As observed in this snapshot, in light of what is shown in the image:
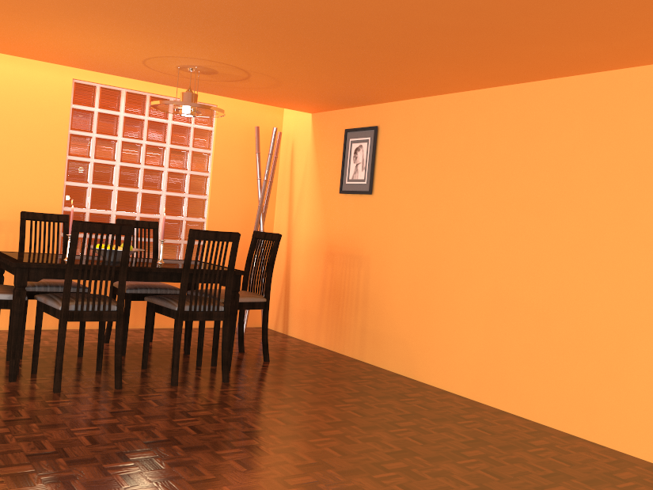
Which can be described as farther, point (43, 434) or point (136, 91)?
point (136, 91)

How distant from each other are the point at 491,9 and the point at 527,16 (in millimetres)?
145

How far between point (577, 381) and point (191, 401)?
5.95 feet

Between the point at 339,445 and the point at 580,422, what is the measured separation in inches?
47.9

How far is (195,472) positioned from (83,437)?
535mm

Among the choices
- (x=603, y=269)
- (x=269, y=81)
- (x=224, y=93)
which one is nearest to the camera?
(x=603, y=269)

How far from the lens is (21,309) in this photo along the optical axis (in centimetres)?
335

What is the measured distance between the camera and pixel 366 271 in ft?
15.4

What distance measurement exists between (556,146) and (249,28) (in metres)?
1.60

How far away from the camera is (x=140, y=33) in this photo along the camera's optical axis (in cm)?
334

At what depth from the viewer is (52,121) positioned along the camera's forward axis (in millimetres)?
4694

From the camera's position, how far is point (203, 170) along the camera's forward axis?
5.36 metres

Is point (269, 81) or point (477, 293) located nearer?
point (477, 293)

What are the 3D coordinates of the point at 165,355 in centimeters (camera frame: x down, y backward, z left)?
(67, -428, 98)

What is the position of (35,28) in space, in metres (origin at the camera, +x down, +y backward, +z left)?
(-1.06, -3.43, 1.43)

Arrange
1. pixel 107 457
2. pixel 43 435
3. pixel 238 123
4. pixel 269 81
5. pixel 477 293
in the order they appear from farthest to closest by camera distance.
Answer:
pixel 238 123 → pixel 269 81 → pixel 477 293 → pixel 43 435 → pixel 107 457

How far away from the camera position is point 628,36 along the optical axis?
8.88ft

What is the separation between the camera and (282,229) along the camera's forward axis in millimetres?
5597

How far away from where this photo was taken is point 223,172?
17.8 feet

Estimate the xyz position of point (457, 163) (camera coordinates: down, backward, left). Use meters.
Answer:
(-0.47, -4.04, -0.76)

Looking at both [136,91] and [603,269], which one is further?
[136,91]

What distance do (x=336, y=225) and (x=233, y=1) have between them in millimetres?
2457

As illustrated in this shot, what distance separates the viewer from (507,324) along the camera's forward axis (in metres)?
3.68
